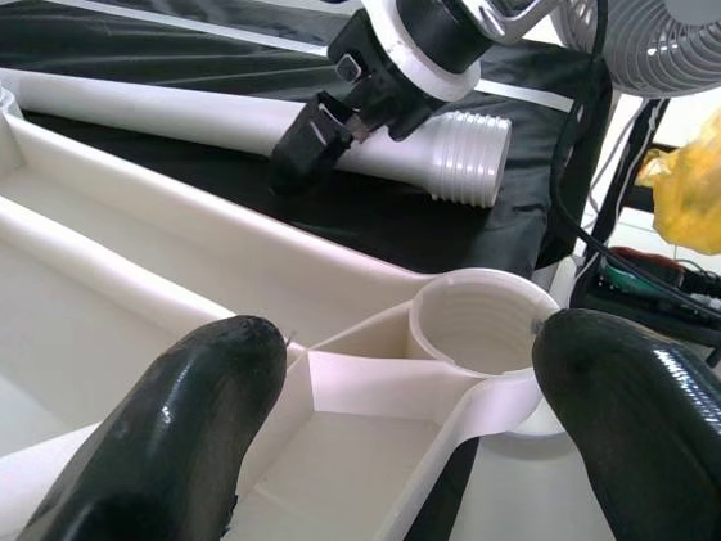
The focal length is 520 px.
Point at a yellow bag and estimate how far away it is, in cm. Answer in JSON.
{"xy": [716, 179], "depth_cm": 76.4}
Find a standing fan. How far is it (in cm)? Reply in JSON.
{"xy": [670, 39], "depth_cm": 37.1}
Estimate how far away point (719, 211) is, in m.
0.772
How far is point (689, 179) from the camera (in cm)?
78.2
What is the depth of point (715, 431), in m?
0.061
